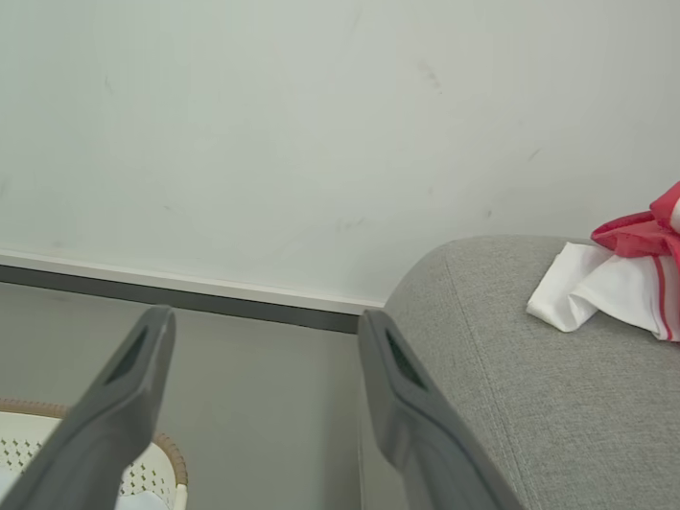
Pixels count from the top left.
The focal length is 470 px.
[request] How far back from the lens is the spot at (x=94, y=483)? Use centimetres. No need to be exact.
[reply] 6 centimetres or so.
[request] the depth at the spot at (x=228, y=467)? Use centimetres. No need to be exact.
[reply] About 56 centimetres from the camera.
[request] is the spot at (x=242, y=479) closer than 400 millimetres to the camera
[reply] No.
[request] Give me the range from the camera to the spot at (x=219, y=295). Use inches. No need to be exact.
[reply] 31 inches, roughly.
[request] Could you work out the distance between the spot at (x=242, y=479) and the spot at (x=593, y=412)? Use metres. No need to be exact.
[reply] That's roughly 0.42 metres.
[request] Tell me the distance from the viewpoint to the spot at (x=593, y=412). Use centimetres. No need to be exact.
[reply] Looks like 27 centimetres.
